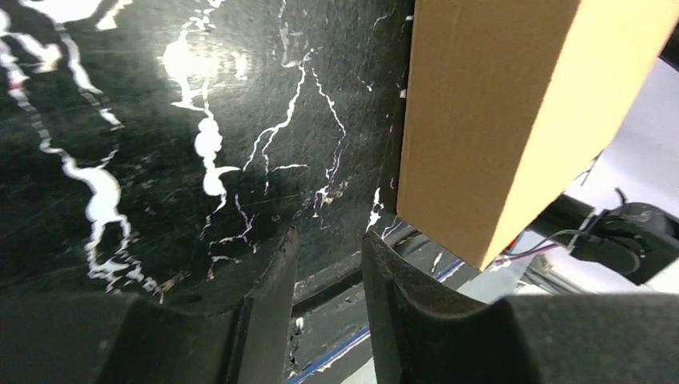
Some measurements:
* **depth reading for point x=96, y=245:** 10.3 cm
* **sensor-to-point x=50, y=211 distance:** 9.0 cm
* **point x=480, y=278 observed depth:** 47.8 cm
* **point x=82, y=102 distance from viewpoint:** 8.3 cm
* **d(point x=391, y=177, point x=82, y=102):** 14.7 cm
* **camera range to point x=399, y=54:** 15.1 cm
